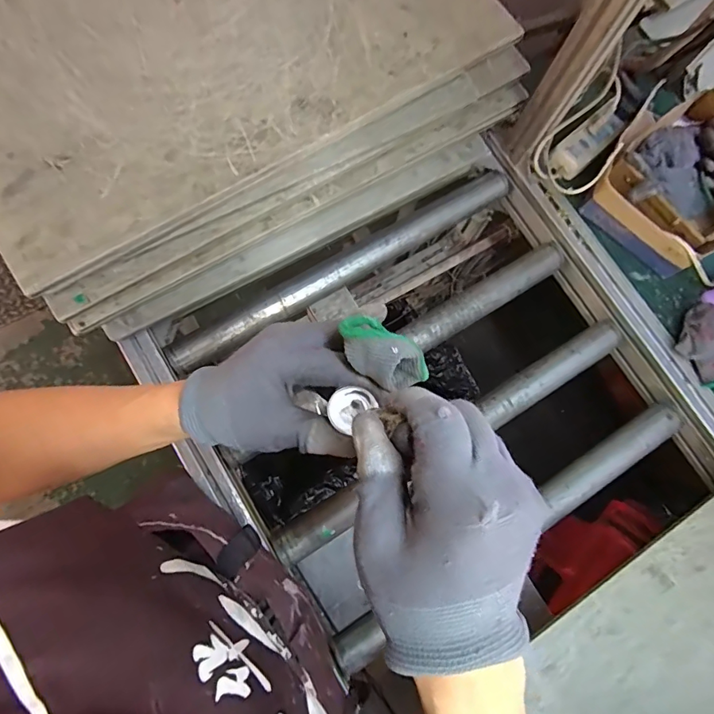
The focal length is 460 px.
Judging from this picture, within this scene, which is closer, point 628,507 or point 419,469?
point 419,469

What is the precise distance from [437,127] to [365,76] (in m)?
0.122

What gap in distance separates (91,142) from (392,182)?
378 mm

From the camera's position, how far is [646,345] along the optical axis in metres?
0.693

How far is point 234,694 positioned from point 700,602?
664 mm

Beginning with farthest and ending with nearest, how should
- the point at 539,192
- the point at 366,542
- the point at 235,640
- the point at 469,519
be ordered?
the point at 539,192 > the point at 235,640 > the point at 366,542 > the point at 469,519

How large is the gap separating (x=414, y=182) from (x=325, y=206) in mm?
136

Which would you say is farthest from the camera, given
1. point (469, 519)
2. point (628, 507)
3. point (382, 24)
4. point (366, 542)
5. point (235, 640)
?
point (628, 507)

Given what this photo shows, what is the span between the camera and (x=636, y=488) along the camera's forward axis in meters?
1.105

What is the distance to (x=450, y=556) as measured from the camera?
0.565 feet

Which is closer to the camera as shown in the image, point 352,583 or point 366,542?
point 366,542

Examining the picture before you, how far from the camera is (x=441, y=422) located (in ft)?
0.641

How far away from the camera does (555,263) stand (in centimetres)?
71.9

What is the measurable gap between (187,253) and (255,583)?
36.7cm

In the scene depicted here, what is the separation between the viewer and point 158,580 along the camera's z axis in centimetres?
22.8

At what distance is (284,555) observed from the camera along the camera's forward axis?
0.589 metres

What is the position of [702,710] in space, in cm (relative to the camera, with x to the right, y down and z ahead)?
(43.6, 44.5, 57.8)

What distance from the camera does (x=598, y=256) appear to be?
703 millimetres

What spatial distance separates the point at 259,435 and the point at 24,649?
138mm

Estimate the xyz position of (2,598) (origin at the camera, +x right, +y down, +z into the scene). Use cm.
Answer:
(-13.9, 9.5, 17.9)

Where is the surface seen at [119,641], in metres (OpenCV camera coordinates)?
(-0.100, 0.119, 0.192)

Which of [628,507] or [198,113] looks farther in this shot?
[628,507]

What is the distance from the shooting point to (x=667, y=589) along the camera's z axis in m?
0.599
